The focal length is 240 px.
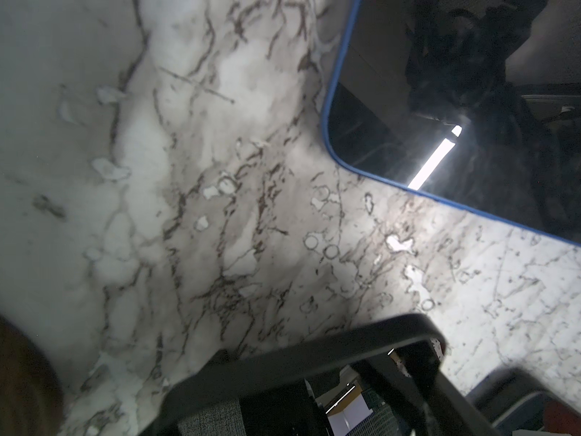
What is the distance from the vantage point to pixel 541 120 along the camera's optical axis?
0.06 m

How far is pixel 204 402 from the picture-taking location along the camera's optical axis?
6.7cm

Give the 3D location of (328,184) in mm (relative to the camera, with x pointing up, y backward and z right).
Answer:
(9, -72, 12)

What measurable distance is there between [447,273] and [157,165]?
0.327ft

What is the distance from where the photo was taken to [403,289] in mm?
85

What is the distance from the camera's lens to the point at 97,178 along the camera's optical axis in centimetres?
7.0

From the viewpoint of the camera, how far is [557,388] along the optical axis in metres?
0.11

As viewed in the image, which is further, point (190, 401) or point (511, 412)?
point (511, 412)

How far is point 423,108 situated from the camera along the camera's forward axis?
61 mm

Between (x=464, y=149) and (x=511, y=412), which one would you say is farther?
(x=511, y=412)

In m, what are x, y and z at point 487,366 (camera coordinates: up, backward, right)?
(-0.062, -0.099, 0.088)

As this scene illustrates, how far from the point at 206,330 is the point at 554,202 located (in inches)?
4.73

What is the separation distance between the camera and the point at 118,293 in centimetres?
8.0

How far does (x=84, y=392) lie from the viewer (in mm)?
91

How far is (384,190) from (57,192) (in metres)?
0.09

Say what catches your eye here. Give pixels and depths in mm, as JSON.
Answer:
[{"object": "blue-edged phone", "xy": [486, 113], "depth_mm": 61}]

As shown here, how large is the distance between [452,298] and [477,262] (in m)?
0.02
